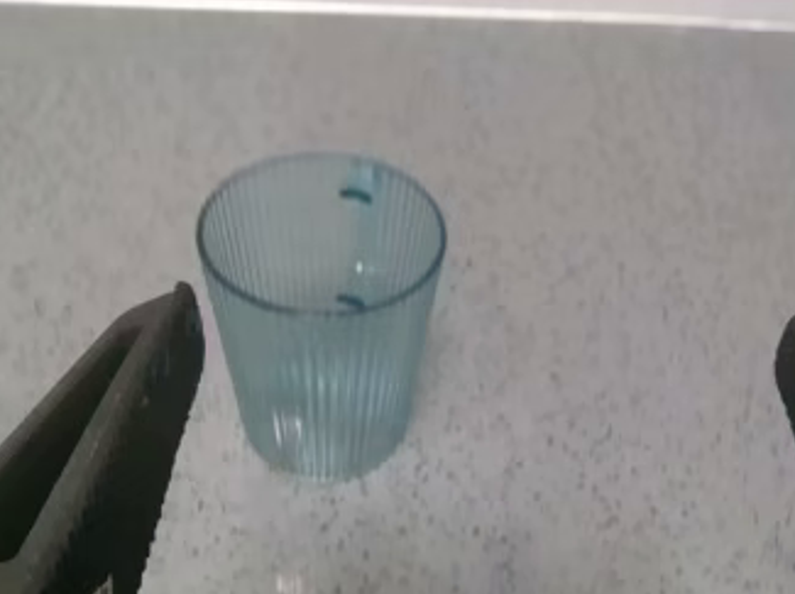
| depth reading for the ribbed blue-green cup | 31.5 centimetres |
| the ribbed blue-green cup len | 12.6 centimetres |
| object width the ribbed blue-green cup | 7.0 centimetres |
